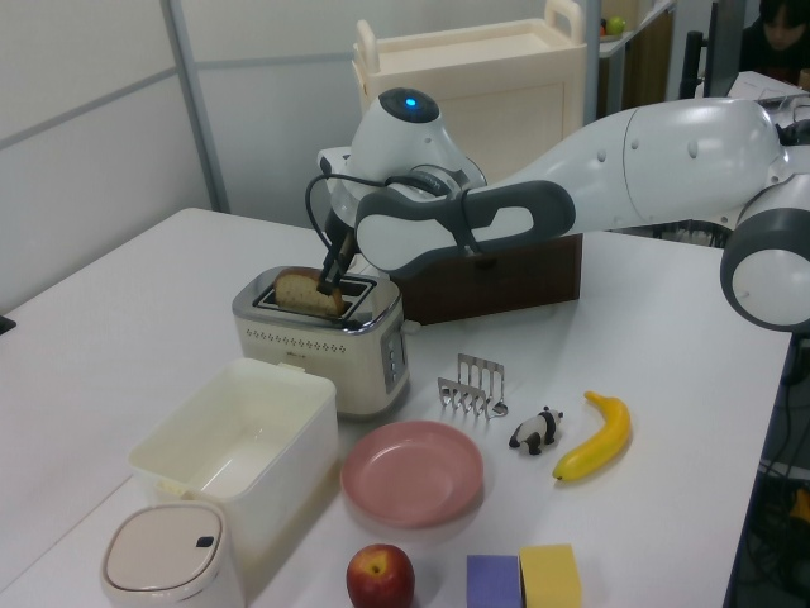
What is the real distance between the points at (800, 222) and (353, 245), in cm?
55.2
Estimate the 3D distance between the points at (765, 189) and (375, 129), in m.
0.41
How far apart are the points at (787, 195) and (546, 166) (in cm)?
20.7
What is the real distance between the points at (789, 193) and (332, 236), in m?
0.56
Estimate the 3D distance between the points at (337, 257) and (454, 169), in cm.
23.6
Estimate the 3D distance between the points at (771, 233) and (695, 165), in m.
0.09
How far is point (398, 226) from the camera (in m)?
0.80
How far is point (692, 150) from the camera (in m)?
0.65
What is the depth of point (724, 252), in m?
0.64
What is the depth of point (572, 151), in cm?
71.7
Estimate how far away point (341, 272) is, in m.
1.07
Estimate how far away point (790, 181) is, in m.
0.64
